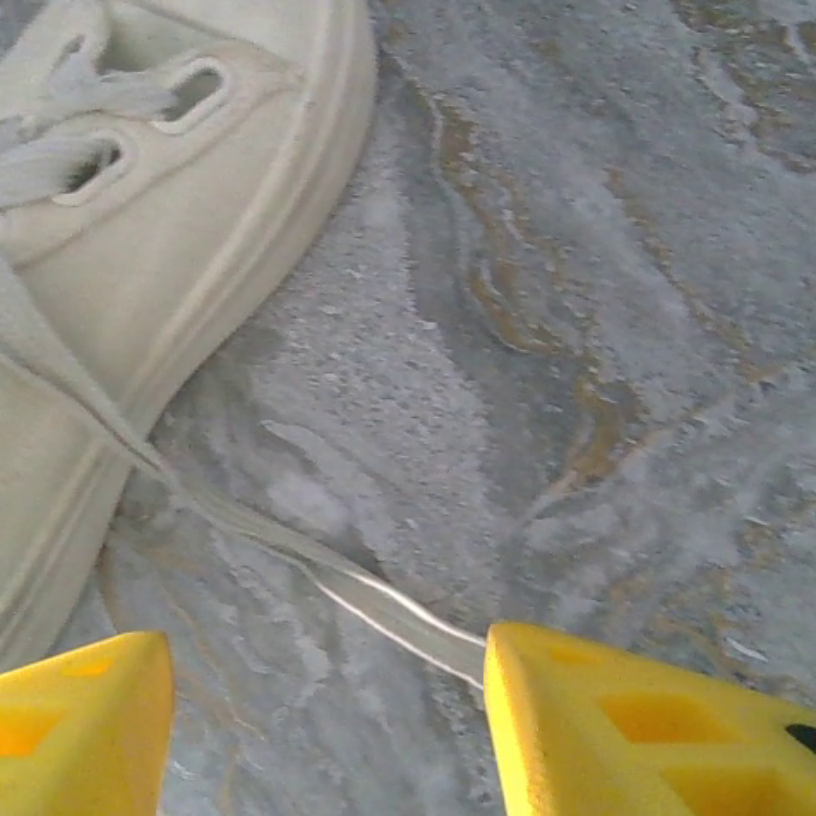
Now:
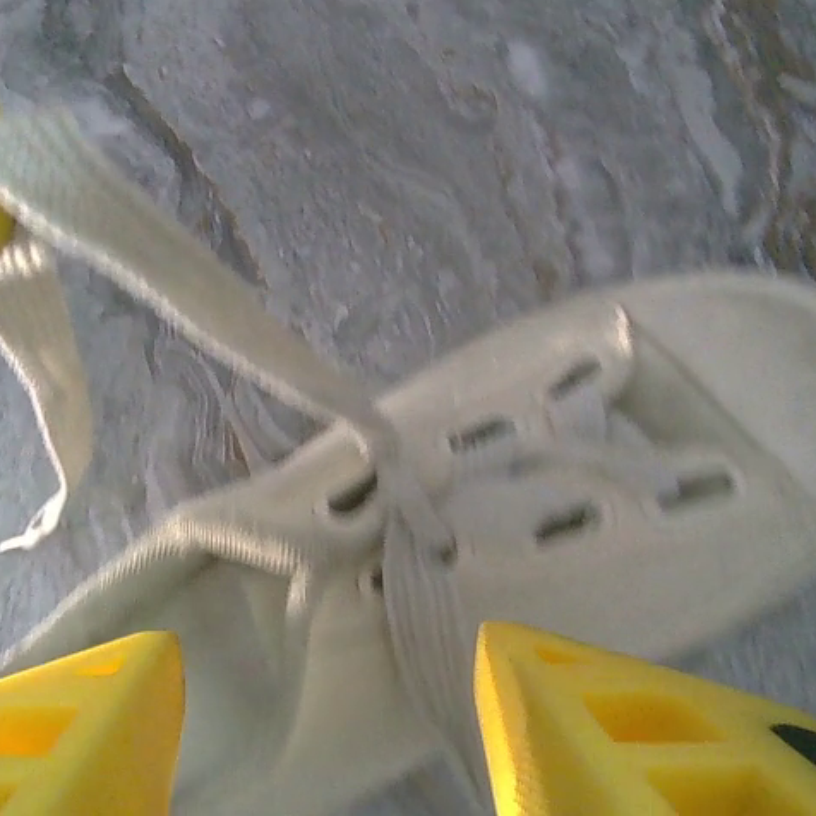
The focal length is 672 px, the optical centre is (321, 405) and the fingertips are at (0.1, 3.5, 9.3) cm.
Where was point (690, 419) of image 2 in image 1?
[173, 43]
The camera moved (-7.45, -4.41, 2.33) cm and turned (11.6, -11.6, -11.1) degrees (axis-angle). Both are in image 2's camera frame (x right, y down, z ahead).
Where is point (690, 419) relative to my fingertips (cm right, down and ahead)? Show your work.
Match in image 1: (173, 43)
Lens distortion: small
Without the rotation = (173, 43) rotated by (-11.6, 11.6, 11.1) degrees = (370, 200)
Disparity in x = 370 - 690 = -320 px
Pixels from centre = 370 - 321 = 49 px
Depth = (focal length × move right - pixels from centre × move ahead) / disparity = (672 × (-7.45) - 49 × 2.33) / (-320) = (-5006.4 - 114.17) / (-320) = -5120.57 / (-320) = 16.0 cm
Right of the camera = (x - centre x) × depth / focal length = (690 - 321) × 16.0 / 672 = 8.8 cm
Down from the camera = (y - centre y) × depth / focal length = (419 - 405) × 16.0 / 672 = 0.3 cm
From the fingertips = (right, down, depth) - fingertips = (8.8, 0.3, 16.0) - (0.1, 3.5, 9.3) = (8.7, -3.2, 6.7) cm
Between the fingers? no
